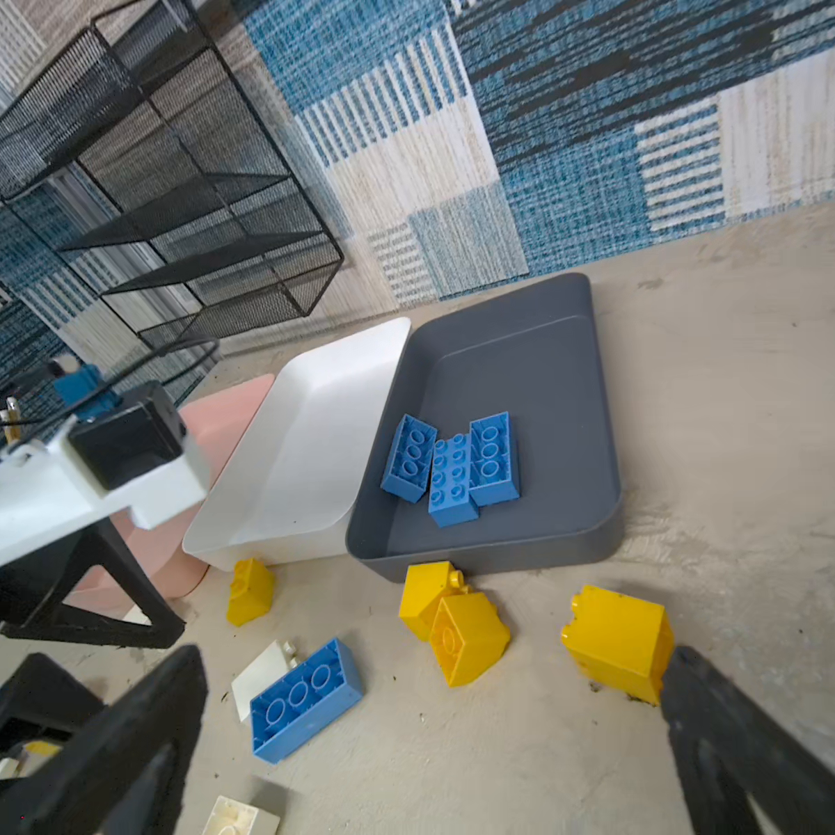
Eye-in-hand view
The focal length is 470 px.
Pushing the dark grey tray at (534, 346) to the single yellow brick at (617, 639) moves it, in depth from the camera, closer
In image coordinates, the single yellow brick at (617, 639) lies on the following side of the gripper: right.
Looking at the image, the dark grey tray at (534, 346) is positioned relative to the single yellow brick at (617, 639) in this vertical direction: up.
Horizontally, the gripper falls on this side of the dark grey tray at (534, 346) in the photo: left
